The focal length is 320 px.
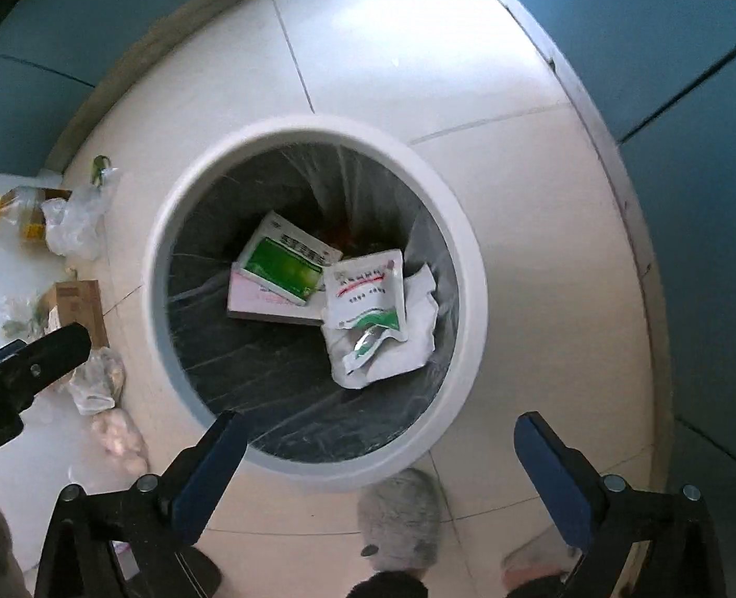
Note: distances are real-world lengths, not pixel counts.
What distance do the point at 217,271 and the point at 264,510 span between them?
471mm

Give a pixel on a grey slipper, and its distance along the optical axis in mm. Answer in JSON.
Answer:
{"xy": [398, 521], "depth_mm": 362}

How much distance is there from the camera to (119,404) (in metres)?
0.565

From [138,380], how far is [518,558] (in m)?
0.804

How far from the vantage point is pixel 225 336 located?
0.264m

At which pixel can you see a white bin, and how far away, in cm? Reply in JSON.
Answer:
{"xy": [466, 260], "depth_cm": 14.9}

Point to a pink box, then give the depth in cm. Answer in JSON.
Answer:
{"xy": [257, 297], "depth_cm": 26.1}

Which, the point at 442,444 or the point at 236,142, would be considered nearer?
the point at 236,142

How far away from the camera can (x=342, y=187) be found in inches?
9.27

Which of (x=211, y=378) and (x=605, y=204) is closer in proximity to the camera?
(x=211, y=378)

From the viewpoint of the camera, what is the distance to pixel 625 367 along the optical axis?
329 millimetres

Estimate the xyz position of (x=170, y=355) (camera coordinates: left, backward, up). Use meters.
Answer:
(0.151, -0.214, -0.040)

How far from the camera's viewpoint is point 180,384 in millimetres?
210

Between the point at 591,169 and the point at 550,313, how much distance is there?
202 millimetres

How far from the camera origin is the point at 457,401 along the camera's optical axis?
154 millimetres

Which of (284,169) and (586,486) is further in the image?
(284,169)

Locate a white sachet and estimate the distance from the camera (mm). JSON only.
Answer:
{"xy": [369, 291], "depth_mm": 258}

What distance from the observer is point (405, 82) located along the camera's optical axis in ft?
1.247

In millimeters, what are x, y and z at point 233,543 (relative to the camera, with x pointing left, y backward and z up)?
(306, -526, -534)

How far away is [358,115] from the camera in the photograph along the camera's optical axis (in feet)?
1.311

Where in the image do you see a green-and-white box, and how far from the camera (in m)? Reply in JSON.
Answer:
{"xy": [286, 265], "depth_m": 0.276}

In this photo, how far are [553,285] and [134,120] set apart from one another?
34.74 inches
